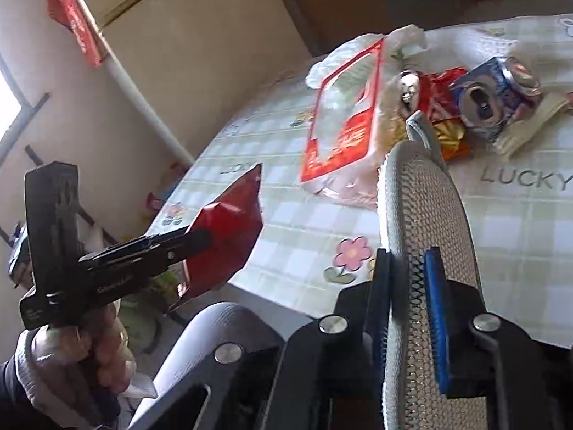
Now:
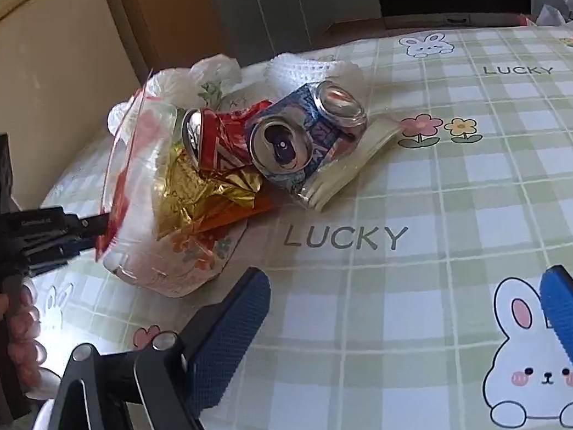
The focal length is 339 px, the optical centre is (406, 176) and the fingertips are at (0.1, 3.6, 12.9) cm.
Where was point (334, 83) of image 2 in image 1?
[517, 59]
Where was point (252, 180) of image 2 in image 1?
[455, 129]
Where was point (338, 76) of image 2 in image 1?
[518, 52]
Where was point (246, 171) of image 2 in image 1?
[451, 122]
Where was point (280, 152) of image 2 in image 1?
[481, 110]
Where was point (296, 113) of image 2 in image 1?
[489, 81]
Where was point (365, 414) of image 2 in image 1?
[534, 301]
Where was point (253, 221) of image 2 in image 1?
[452, 160]
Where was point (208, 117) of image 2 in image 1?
[423, 79]
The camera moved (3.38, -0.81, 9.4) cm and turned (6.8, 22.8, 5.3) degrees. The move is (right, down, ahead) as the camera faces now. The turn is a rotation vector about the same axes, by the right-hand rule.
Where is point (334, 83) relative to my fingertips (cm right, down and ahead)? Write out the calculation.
In image 1: (517, 59)
Lens distortion: too large to triangulate
Estimated depth ≈ 31.4 cm
Right of the camera ≈ -7.0 cm
Down from the camera ≈ -9.0 cm
Offset = (right, down, depth) − fingertips = (-7.0, -9.0, 31.4) − (0.1, 3.6, 12.9) = (-7.1, -12.6, 18.5) cm
Between the fingers? no
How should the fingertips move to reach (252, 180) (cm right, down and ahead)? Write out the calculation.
In image 1: (455, 129)
Lens distortion: too large to triangulate
Estimated depth ≈ 26.1 cm
Right of the camera ≈ -12.8 cm
Down from the camera ≈ 0.3 cm
Offset = (right, down, depth) − fingertips = (-12.8, 0.3, 26.1) − (0.1, 3.6, 12.9) = (-12.9, -3.3, 13.2) cm
Between the fingers? no
